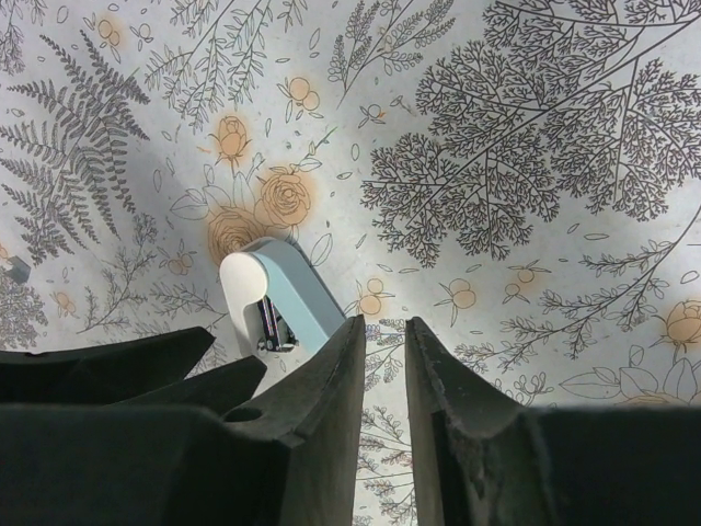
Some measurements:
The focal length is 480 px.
**Could you tell me how far apart pixel 379,356 and pixel 533,163 really are?**
Approximately 12.3 cm

**Is pixel 533,163 or is pixel 620,33 the farther one from the camera?**
Pixel 533,163

**Checking: how far is pixel 368,398 from my camera right now?**
Approximately 25.9 cm

**Give the 3D distance separating pixel 620,33 and pixel 368,398.**
Approximately 20.3 cm

**how far away is pixel 249,247 from the camera in this shot**
Approximately 24.1 cm

**Farther one, pixel 379,356 or pixel 563,279?**
Pixel 379,356

**How distant is pixel 249,247 from pixel 26,76?**
Approximately 16.3 cm

